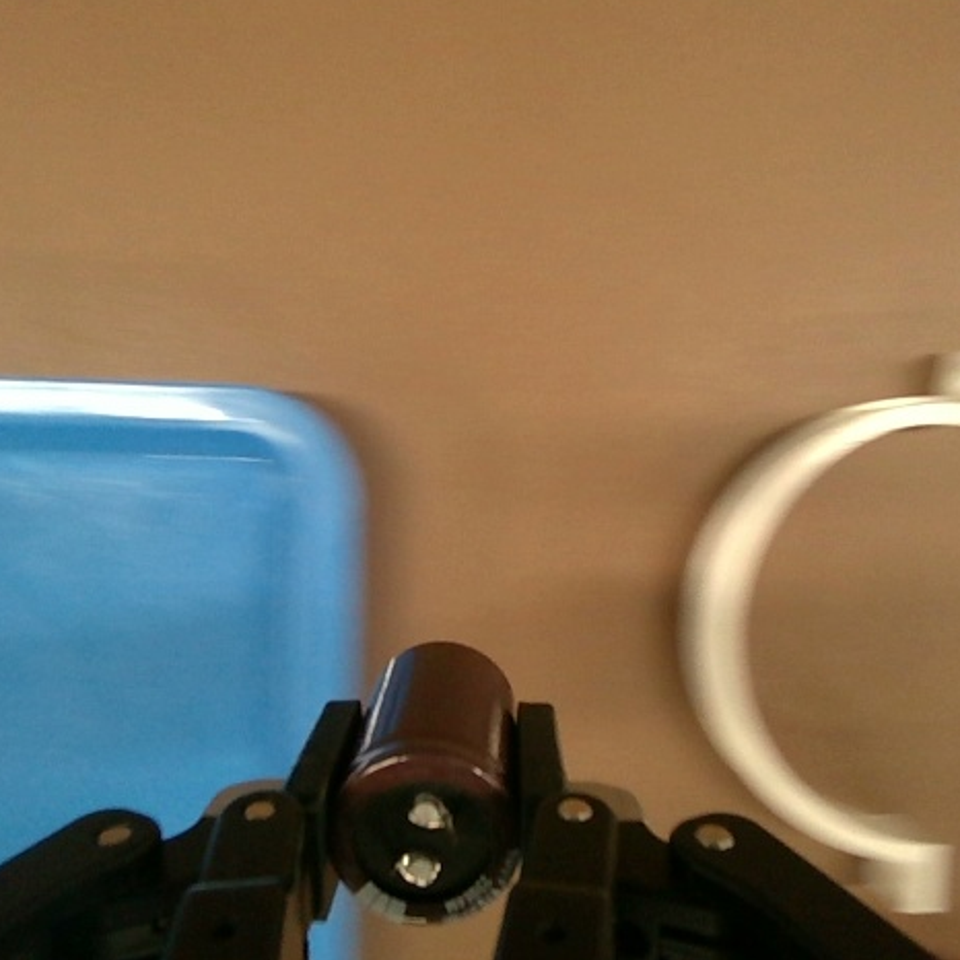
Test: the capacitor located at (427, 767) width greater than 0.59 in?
Yes.
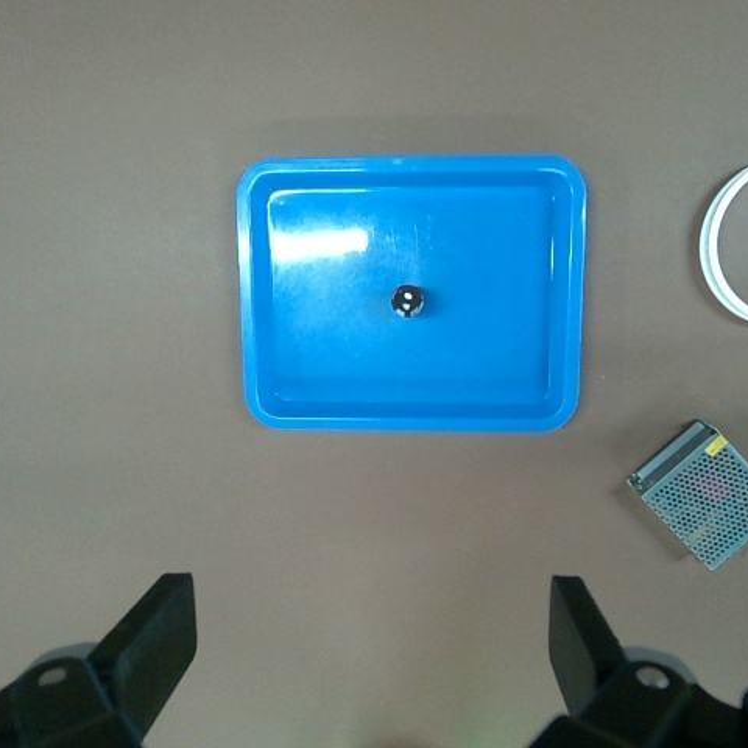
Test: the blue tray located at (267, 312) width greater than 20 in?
No.
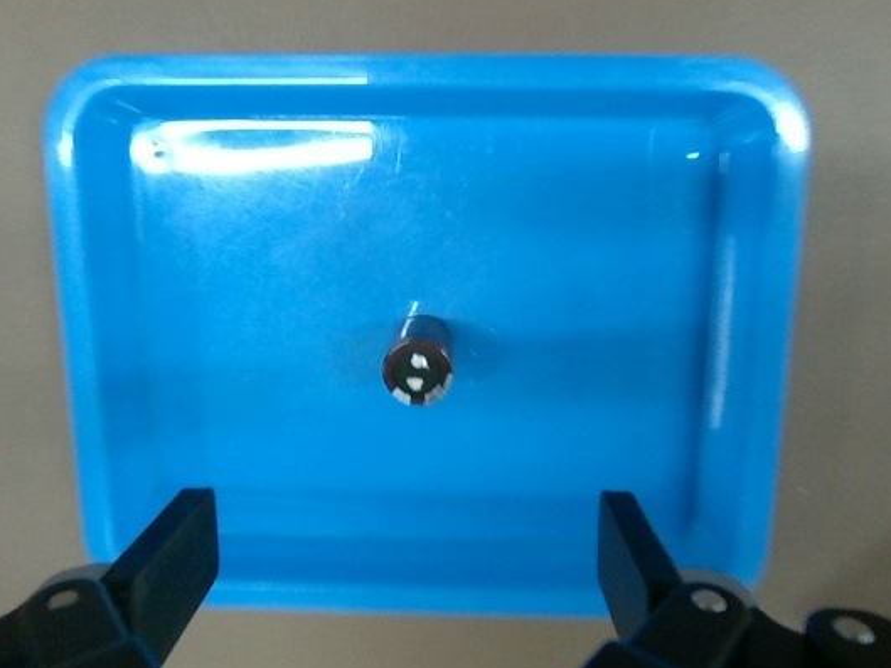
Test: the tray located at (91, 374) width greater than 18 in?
No.
